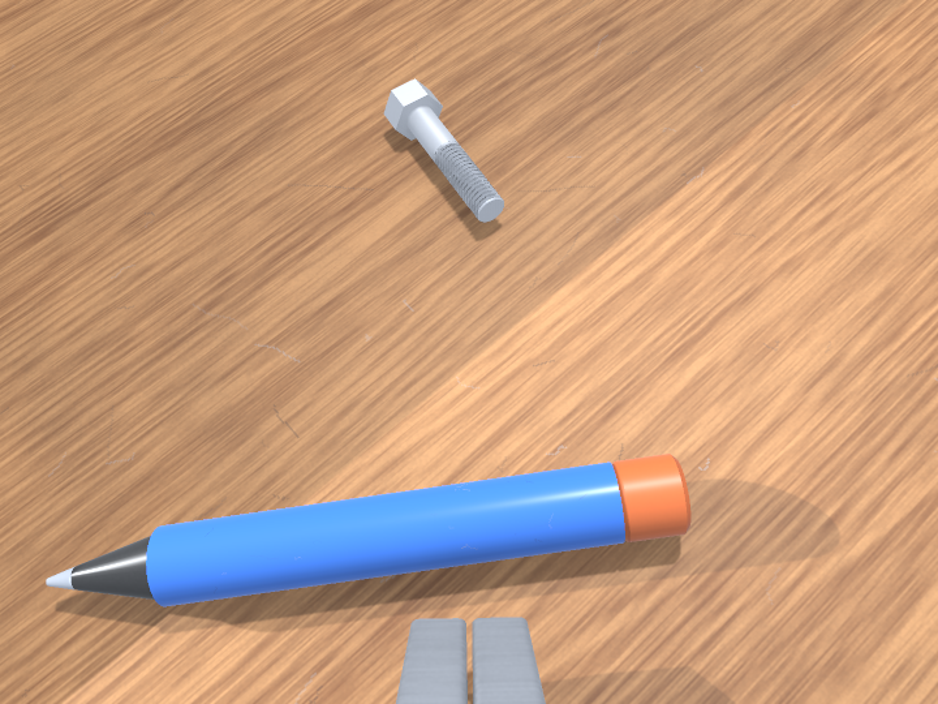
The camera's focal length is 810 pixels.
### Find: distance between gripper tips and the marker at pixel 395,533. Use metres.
0.025

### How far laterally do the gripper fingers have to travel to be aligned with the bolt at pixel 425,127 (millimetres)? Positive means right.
-10

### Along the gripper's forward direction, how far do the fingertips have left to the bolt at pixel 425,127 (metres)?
0.106

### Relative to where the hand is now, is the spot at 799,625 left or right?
right

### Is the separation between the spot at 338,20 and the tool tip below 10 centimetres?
no

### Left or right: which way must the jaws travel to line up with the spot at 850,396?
right

